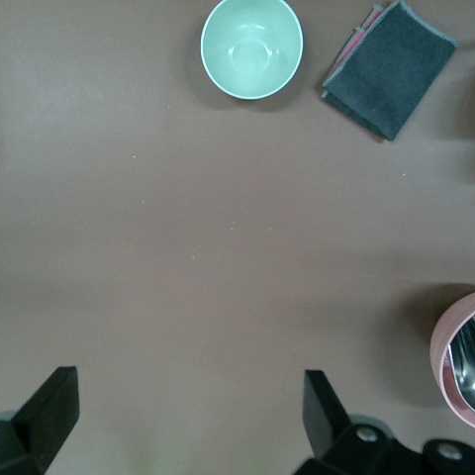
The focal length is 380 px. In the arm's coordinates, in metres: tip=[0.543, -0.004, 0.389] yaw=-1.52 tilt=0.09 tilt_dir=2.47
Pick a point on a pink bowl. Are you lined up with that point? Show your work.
Pink bowl: pixel (455, 317)
Going straight down, the gripper lands at: (224, 231)
Gap right in the picture ≈ 0.295 m
Gap up in the picture ≈ -0.101 m
Picture right, in the arm's axes = (cos(yaw), sin(yaw)) = (cos(-1.52), sin(-1.52)) = (0.051, -0.999)
Picture up, in the arm's axes = (-sin(yaw), cos(yaw)) = (0.999, 0.051)
Move = gap right × picture right + gap up × picture up = 0.295 × (0.051, -0.999) + (-0.101) × (0.999, 0.051) = (-0.086, -0.300) m
Target = tip + move = (0.543, -0.004) + (-0.086, -0.300) = (0.457, -0.304) m
Length of the move = √((-0.086)² + (-0.300)²) = 0.312 m
Lined up (within 0.02 m)? 0.312 ≥ 0.02, so no
